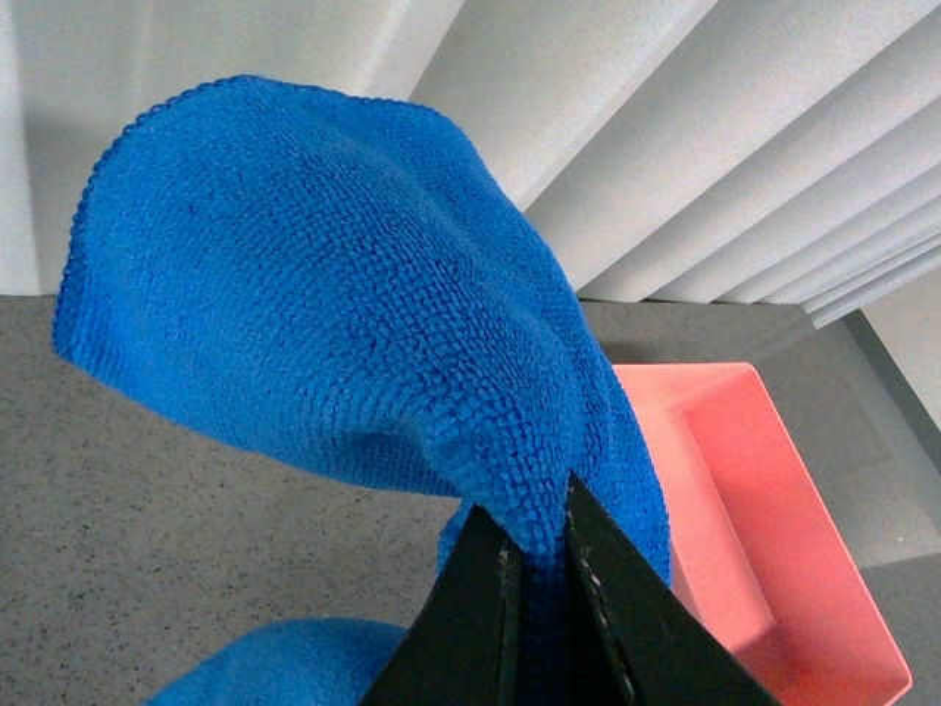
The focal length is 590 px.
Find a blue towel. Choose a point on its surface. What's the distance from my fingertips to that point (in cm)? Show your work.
Where the fingertips would meet: pixel (521, 485), depth ≈ 10.2 cm
Blue towel: pixel (305, 275), depth ≈ 9.6 cm
Forward = object depth − fingertip depth = 9.6 − 10.2 = -0.6 cm
Right of the fingertips ≈ -3.6 cm
Down from the fingertips ≈ -3.5 cm
Straight-line distance = √(forward² + right² + down²) = √((-0.6)² + (-3.6)² + (-3.5)²) = 5.1 cm
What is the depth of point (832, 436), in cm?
84.3
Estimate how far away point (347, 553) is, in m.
0.394
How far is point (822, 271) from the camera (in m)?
0.873
